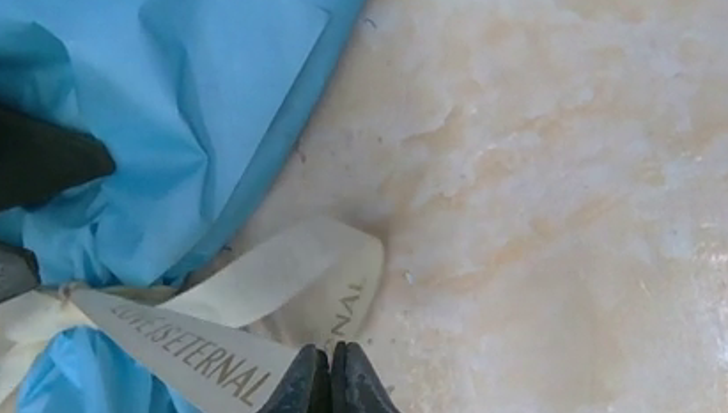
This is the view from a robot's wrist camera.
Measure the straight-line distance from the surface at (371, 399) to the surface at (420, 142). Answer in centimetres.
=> Looks like 22 cm.
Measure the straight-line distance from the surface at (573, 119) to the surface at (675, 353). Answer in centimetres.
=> Looks like 10 cm.
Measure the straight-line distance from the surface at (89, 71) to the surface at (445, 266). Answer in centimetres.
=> Looks like 16 cm.
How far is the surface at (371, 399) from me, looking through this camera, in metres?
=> Roughly 0.11 m.
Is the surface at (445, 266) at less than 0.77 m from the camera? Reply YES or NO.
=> YES
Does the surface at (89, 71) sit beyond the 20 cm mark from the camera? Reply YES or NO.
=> YES
